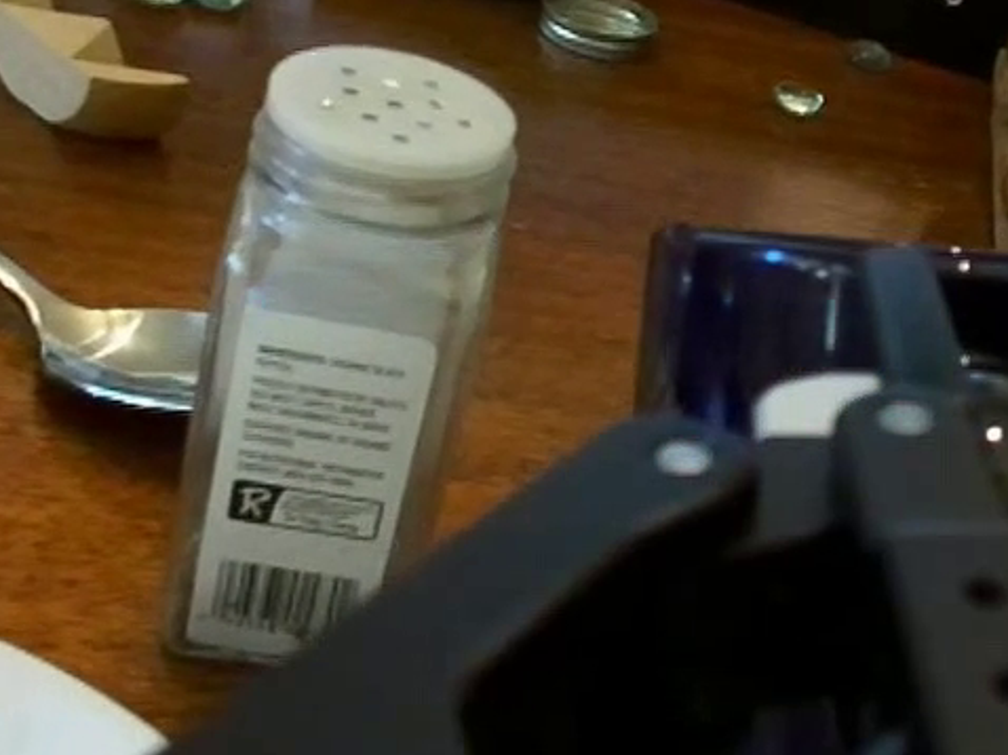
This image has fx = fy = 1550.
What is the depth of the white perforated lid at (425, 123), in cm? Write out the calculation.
Actual size ≈ 3.9 cm
Edge pixels: (268, 84), (511, 145)
Size in the image = √((511 - 268)² + (145 - 84)²) = 251 px
Distance = focal length × actual size / size in the image = 1550 × 3.9 / 251 = 24.1 cm
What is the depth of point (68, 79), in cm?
40.4
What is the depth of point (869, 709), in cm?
11.1
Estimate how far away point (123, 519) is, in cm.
29.9
